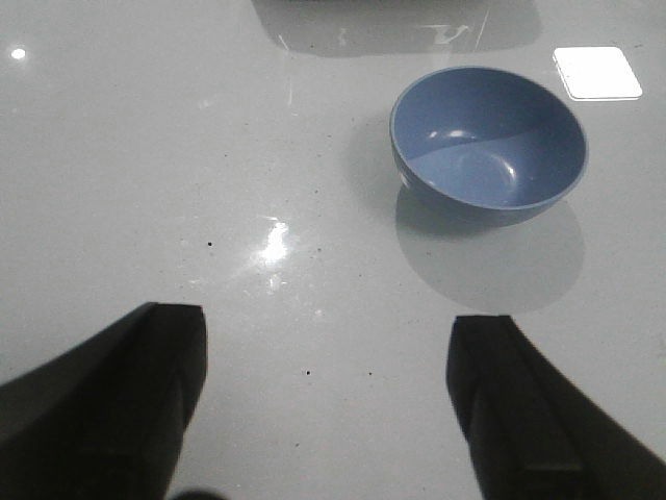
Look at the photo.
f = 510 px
nearer the camera? point (66, 96) or point (49, 269) point (49, 269)
What distance separates point (472, 253) from the camera? About 14.4 inches from the camera.
I'd like the distance from the camera to point (367, 433). Roughly 11.7 inches from the viewpoint.
need distance point (367, 433) to point (650, 80) roughly 16.2 inches
Please determine whether point (528, 390) is closer to the camera than point (650, 80). True or false? True
Camera-to-point (328, 89) range? It's about 18.1 inches away.
